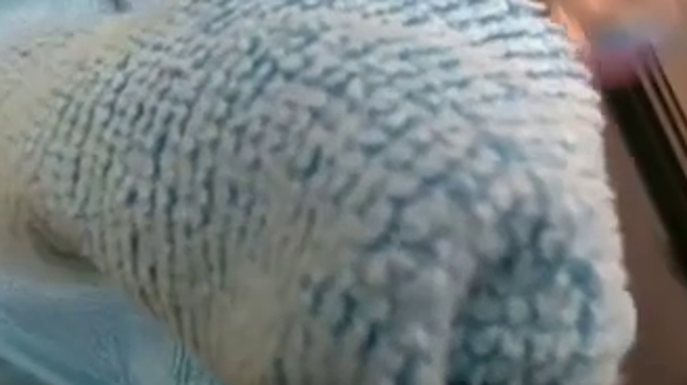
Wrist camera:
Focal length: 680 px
Which object lies further away from the lens, the point at (665, 287) or the point at (308, 218)? Answer: The point at (665, 287)
Which object lies further away from the lens, the point at (637, 363) or the point at (145, 157)? Answer: The point at (637, 363)
Which object lies further away from the lens, the point at (627, 178) or the point at (200, 300)? Answer: The point at (627, 178)
i need the depth for the point at (181, 170) Answer: Roughly 3.1 inches
How far off is the point at (308, 218) from the point at (145, 157)? Answer: Roughly 1.0 inches
